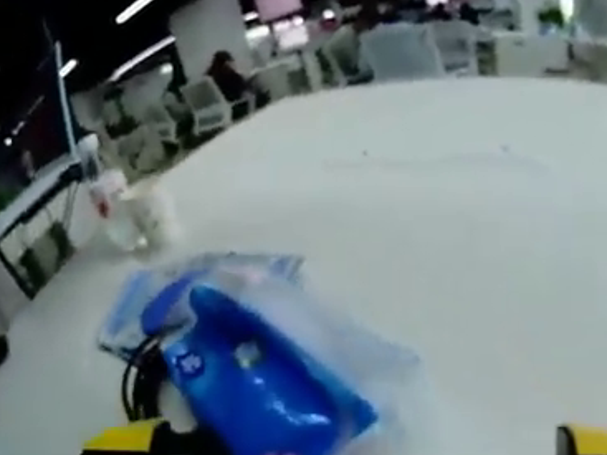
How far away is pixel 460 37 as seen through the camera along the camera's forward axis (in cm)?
236.2

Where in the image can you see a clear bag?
(262, 376)

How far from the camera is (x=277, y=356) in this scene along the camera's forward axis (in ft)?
0.588

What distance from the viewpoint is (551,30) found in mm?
2189

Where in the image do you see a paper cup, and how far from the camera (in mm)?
(144, 217), 421 mm

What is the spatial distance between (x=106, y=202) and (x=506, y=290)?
476 mm

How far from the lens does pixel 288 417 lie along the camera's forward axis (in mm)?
160

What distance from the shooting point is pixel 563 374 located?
0.149m

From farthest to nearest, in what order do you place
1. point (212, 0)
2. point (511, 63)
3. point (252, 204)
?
1. point (212, 0)
2. point (511, 63)
3. point (252, 204)

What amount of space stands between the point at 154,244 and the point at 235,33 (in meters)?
4.682

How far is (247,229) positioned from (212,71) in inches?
117.97

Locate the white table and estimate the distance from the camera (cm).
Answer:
[541, 235], 25.2 cm

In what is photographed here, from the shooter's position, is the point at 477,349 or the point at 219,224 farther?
the point at 219,224

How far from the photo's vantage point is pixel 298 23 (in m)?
3.140

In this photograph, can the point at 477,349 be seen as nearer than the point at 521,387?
No

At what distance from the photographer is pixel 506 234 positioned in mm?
268

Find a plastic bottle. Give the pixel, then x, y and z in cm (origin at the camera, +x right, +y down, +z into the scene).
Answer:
[106, 194], at (-27.2, -5.3, 42.9)

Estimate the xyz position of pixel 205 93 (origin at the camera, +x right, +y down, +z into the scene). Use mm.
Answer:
(-917, -1232, 2975)

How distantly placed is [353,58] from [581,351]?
2767 mm

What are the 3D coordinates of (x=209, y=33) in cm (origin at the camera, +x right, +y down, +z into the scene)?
(-138.2, -268.4, 421.5)

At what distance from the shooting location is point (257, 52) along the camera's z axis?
12.795 feet
